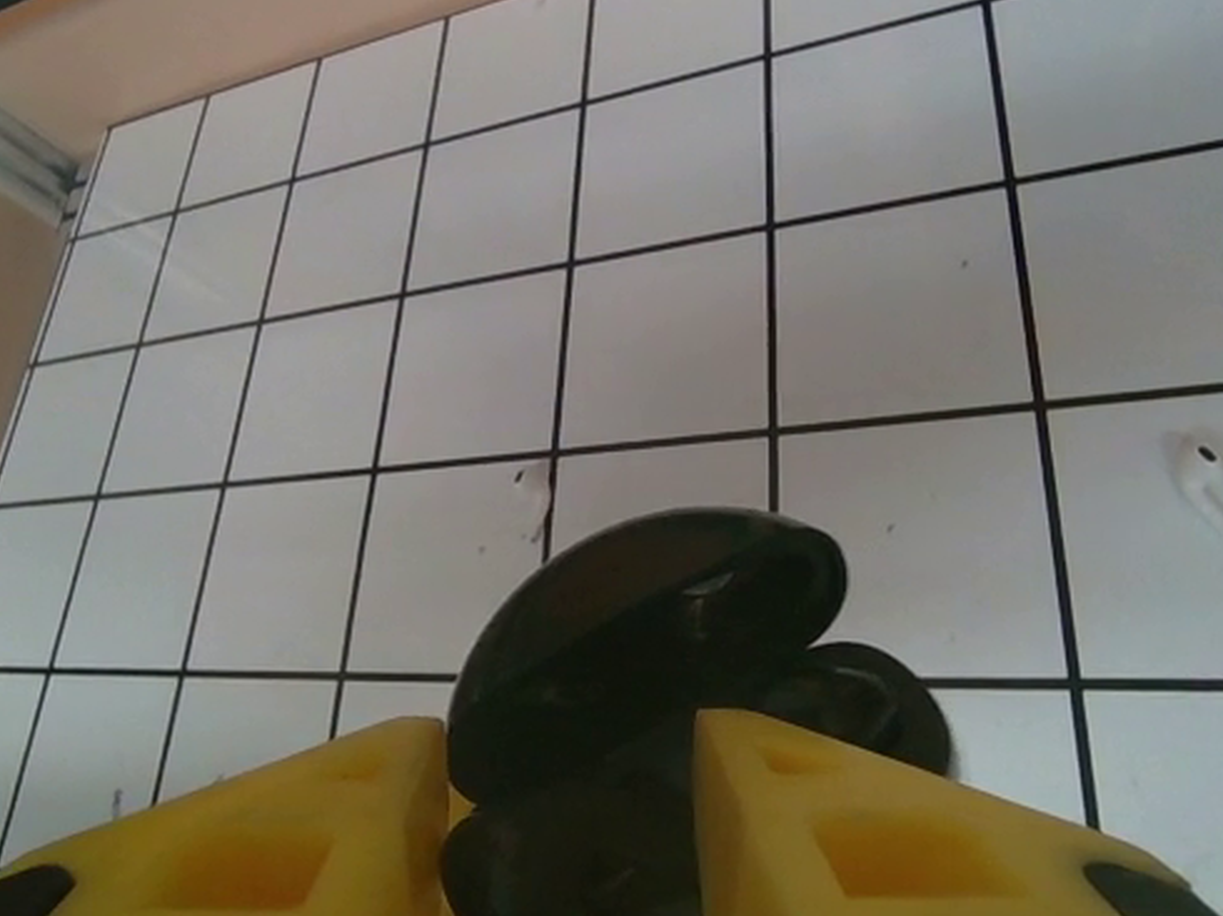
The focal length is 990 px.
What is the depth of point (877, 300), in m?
0.41
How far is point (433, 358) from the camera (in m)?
0.50
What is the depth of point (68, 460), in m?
0.60
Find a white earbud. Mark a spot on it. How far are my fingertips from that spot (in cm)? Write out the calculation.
Where the fingertips would meet: at (572, 766), depth ≈ 9.3 cm
White earbud: at (1196, 465), depth ≈ 33.0 cm
Ahead = object depth - fingertip depth = 33.0 - 9.3 = 23.7 cm
Right of the fingertips ≈ 21.6 cm
Down from the fingertips ≈ -1.3 cm
Straight-line distance = √(ahead² + right² + down²) = √(23.7² + 21.6² + (-1.3)²) = 32.1 cm
